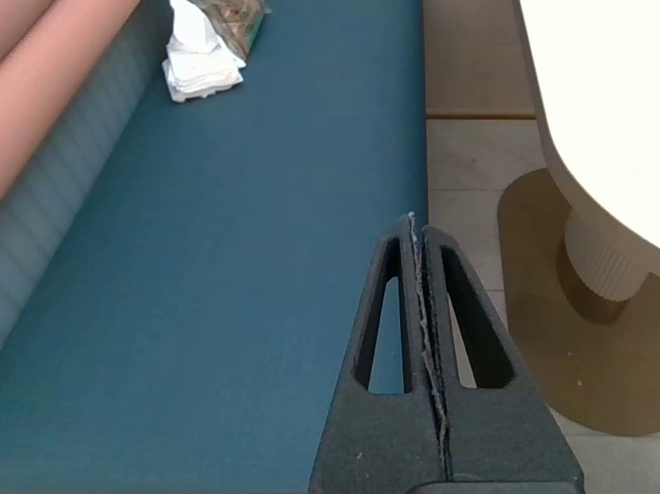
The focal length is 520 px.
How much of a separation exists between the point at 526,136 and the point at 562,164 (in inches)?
50.78

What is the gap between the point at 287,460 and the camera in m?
0.518

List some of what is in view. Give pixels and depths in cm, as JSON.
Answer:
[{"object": "blue bench seat", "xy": [212, 267], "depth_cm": 69.1}]

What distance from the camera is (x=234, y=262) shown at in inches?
27.28

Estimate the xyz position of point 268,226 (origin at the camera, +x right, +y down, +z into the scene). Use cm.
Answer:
(-8.3, -2.8, 72.8)

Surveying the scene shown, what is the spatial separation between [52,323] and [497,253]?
97.6 centimetres

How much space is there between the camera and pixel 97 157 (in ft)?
2.805

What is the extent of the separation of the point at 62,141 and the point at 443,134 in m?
1.107

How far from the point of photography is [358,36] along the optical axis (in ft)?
3.437

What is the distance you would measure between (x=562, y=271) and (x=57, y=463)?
1.030 metres

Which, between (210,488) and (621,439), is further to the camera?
(621,439)

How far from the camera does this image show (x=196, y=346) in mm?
616

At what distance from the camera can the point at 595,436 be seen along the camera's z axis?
96.5cm

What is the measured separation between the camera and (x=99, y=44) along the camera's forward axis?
78.6 cm

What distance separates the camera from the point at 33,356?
2.088ft

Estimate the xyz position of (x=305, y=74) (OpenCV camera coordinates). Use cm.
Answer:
(-4.2, -31.9, 97.5)

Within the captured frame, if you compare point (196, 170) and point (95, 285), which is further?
point (196, 170)
